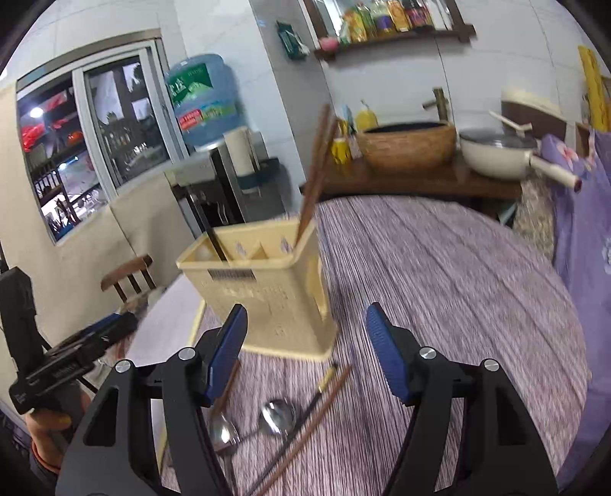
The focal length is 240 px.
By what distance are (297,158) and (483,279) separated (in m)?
0.786

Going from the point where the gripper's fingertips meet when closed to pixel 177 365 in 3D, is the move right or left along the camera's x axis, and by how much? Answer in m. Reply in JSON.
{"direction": "left", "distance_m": 0.047}

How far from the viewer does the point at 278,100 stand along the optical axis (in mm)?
759

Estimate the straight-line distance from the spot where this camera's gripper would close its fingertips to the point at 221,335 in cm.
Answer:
5.4

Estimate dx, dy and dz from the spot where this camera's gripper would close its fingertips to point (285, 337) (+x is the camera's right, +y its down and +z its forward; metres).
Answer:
(-0.024, 0.062, 0.112)

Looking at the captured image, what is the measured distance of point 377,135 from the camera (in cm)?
64.8

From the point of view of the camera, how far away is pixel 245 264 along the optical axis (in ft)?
0.605

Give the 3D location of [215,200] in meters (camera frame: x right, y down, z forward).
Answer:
(-0.352, -0.178, 0.850)

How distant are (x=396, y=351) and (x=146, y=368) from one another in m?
0.099

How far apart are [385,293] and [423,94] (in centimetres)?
95.2

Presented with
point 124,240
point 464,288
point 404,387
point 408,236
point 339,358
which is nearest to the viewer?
point 404,387

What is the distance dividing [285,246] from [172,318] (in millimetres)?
306

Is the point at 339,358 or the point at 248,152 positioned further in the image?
the point at 248,152

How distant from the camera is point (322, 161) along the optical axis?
19.5 centimetres

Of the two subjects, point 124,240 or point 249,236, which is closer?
point 249,236

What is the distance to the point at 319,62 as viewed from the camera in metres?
0.897

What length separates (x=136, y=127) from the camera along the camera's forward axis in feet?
2.536

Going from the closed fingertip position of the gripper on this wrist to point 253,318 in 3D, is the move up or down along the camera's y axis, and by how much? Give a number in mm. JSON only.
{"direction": "down", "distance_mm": 39}

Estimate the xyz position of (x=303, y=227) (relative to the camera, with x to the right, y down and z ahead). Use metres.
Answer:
(-0.002, -0.017, 0.217)

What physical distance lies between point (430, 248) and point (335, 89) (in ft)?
3.257

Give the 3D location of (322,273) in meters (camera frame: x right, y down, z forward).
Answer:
(0.016, 0.027, 0.237)

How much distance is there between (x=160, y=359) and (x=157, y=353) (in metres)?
0.019

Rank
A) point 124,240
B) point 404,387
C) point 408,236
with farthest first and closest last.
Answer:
point 124,240, point 408,236, point 404,387

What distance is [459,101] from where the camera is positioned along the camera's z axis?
701 mm

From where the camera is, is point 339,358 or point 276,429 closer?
point 276,429

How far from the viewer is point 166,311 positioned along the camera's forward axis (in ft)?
1.326

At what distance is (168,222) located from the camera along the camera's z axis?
0.916 m
